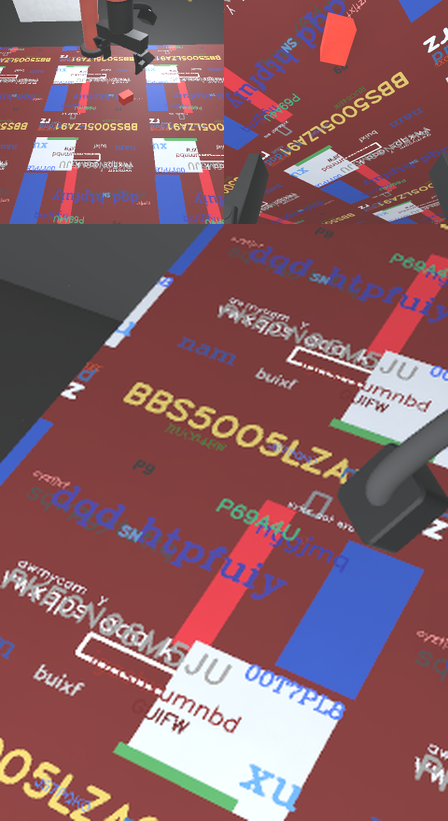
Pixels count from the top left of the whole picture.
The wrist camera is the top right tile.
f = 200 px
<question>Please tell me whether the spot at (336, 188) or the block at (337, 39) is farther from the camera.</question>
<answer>I think the spot at (336, 188).</answer>
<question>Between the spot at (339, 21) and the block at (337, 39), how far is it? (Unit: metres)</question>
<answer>Roughly 0.016 metres in a straight line.</answer>
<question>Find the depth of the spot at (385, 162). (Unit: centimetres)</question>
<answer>Roughly 36.9 centimetres.</answer>
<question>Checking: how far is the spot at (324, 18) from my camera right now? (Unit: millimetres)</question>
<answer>Depth: 193 millimetres.</answer>
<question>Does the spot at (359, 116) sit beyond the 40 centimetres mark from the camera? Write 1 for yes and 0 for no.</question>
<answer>0</answer>
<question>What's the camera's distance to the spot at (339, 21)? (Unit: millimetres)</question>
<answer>Close to 178 millimetres.</answer>
